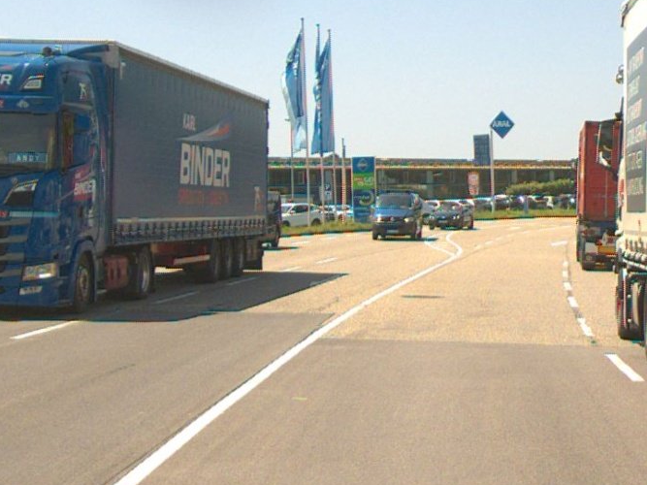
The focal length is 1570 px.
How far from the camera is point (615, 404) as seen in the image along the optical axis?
12.8 meters

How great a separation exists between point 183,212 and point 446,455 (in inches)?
784

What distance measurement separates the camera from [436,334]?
2039 centimetres

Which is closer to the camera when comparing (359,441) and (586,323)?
(359,441)

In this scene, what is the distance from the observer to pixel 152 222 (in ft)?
89.9

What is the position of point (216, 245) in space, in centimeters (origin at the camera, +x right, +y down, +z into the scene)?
(-221, 7, 3306)

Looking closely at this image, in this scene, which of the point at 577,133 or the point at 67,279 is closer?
the point at 67,279

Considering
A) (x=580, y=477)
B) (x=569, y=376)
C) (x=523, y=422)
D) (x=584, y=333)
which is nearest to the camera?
(x=580, y=477)

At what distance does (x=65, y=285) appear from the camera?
22.9 meters

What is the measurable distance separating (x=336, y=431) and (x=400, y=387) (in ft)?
9.38

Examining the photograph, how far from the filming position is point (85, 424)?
11.7m

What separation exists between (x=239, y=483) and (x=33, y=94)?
47.8ft

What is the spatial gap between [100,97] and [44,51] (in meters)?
1.05

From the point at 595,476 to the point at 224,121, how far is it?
24576mm

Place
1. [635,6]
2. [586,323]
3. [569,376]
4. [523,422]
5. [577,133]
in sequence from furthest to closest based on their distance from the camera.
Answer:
[577,133], [586,323], [635,6], [569,376], [523,422]

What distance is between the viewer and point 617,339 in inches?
794

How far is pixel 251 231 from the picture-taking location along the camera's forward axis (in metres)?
36.5

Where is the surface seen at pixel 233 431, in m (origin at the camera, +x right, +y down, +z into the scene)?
(-0.64, 1.29, 11.35)

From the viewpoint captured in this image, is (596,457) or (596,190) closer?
(596,457)

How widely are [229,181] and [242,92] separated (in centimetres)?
233

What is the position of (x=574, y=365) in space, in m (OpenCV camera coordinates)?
(2.63, 1.22, 16.26)

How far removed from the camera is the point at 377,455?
33.3 feet

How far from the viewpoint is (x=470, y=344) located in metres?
18.8
